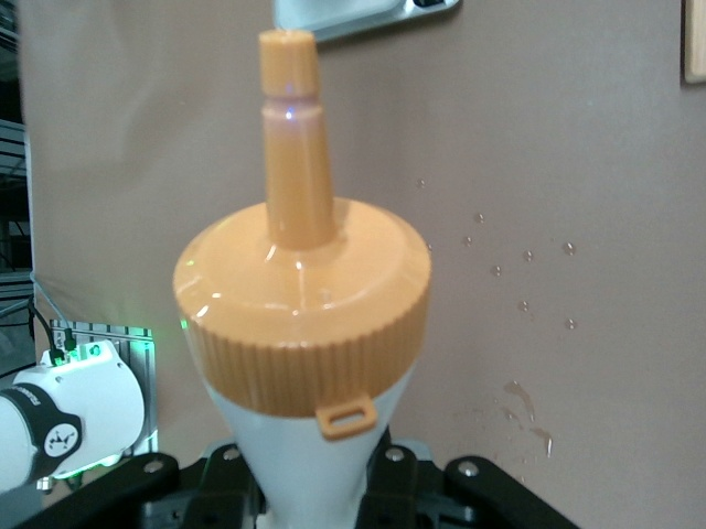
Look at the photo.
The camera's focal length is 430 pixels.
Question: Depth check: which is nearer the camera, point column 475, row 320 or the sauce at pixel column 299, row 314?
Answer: The sauce at pixel column 299, row 314.

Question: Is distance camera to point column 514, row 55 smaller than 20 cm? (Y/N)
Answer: N.

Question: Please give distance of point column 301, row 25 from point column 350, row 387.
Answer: 47.8 cm.

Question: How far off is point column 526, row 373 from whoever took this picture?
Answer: 41.3 cm.

